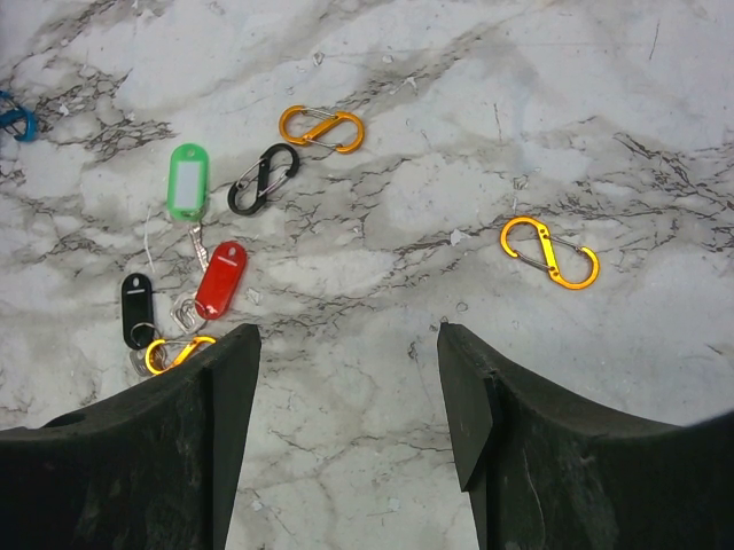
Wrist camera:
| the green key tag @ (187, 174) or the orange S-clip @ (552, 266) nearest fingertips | orange S-clip |
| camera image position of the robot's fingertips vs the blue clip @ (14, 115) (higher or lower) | lower |
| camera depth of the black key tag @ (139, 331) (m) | 0.28 |
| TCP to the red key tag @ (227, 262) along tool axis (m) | 0.10 |
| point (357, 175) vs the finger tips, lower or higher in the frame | higher |
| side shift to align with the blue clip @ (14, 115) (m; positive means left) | 0.24 |
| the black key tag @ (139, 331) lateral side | left |
